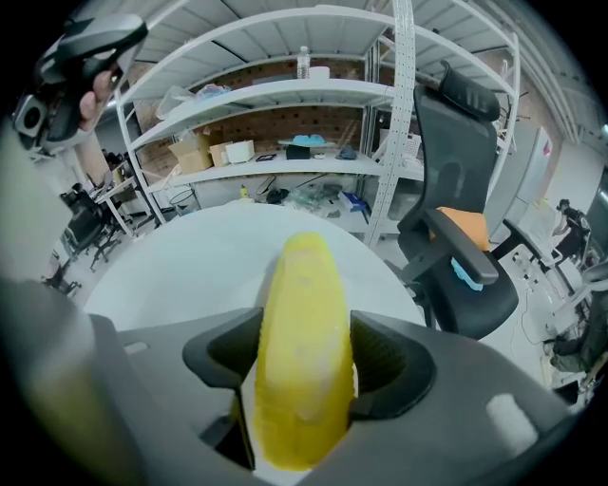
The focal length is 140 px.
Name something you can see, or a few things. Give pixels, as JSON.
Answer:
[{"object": "cob", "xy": [302, 313]}, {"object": "black office chair", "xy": [465, 247]}]

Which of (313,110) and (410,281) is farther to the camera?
(313,110)

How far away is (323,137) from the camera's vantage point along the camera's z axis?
1.117 meters

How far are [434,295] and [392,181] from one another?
0.659 m

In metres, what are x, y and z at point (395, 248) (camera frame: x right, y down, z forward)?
(0.716, 0.067, 1.027)

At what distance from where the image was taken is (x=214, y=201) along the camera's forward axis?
1390 millimetres

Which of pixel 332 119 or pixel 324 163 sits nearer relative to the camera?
pixel 324 163

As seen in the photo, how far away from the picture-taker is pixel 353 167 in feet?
2.357

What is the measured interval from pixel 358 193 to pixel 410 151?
617 mm

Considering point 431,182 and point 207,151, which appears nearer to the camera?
point 431,182

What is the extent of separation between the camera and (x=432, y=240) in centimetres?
29.7

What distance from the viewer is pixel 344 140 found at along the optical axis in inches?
44.18

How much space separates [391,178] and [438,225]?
0.600m

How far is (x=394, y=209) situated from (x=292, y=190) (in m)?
0.897

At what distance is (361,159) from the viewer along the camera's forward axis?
796mm

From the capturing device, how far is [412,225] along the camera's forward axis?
51.0 centimetres

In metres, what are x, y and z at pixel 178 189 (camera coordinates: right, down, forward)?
(-1.390, -0.552, 1.210)

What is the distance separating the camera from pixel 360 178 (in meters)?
1.251
